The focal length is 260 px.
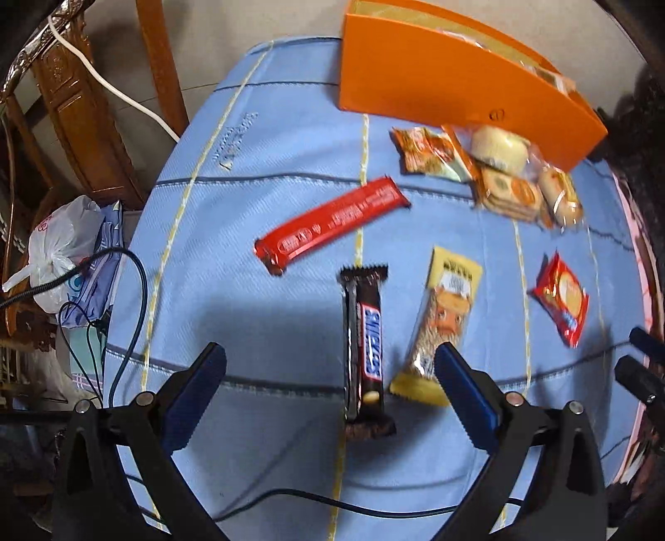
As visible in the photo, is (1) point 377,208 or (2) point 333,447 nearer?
(2) point 333,447

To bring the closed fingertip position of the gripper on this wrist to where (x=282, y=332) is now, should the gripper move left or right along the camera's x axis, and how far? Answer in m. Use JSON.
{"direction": "left", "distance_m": 0.030}

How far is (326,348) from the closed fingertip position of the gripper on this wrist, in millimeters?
38

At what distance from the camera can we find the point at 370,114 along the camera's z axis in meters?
0.235

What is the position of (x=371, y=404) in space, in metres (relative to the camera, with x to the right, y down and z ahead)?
(0.026, 0.079, 0.140)

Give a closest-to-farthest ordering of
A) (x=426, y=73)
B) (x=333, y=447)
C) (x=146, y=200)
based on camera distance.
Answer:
1. (x=333, y=447)
2. (x=426, y=73)
3. (x=146, y=200)

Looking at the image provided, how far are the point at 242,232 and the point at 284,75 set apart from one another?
241mm

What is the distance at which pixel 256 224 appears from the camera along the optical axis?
0.192 metres

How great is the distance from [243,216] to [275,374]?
4.86 inches

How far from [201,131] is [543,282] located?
1.259 feet

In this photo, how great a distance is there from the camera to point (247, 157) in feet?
0.698

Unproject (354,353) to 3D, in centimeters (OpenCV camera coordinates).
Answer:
(1.6, 4.8, 15.1)

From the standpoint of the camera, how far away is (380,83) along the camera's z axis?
19.3 cm

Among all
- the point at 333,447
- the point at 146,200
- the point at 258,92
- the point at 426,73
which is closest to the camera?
the point at 333,447

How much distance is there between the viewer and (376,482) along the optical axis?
0.134m

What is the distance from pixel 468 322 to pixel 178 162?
12.04 inches

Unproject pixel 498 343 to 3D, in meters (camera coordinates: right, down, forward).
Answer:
(0.136, 0.055, 0.165)

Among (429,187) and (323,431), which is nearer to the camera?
(323,431)

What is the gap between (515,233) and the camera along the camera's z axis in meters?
0.195

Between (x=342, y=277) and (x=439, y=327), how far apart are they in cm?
7.5

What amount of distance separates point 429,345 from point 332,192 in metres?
0.137

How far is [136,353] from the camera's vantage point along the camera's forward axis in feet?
0.518

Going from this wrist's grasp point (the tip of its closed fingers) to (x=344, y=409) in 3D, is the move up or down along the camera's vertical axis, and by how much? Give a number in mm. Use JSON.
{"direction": "down", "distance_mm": 55}

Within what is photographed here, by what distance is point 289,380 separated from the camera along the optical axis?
158 mm

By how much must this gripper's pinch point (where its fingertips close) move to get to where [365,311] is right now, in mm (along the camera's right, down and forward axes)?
(24, -11, 26)

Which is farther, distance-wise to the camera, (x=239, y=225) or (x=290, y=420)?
(x=239, y=225)

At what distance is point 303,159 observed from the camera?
212 mm
